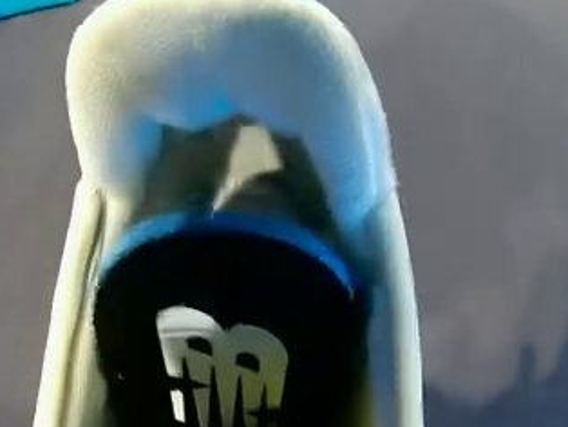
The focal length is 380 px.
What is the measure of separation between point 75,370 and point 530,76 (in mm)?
254

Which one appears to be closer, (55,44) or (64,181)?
(64,181)

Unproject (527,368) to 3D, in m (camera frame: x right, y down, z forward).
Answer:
(0.114, 0.064, 0.139)

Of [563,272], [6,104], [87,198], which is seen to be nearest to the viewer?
[87,198]

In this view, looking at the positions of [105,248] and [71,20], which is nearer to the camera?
[105,248]

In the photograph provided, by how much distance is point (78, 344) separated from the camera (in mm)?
64

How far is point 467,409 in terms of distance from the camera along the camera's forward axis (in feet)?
0.441

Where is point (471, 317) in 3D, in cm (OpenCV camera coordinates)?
(8.1, 4.1, 14.6)

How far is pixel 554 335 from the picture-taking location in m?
0.143

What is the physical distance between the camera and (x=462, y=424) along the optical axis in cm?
13.3

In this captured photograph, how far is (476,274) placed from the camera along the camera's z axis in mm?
151

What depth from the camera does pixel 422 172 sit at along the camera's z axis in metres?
0.163

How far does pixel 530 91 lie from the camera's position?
0.595 ft

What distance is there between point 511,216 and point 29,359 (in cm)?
23.5

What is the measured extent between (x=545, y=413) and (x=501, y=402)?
0.030m

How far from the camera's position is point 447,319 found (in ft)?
0.477

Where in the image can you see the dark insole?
[227, 350]

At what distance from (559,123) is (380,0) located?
12.3 centimetres
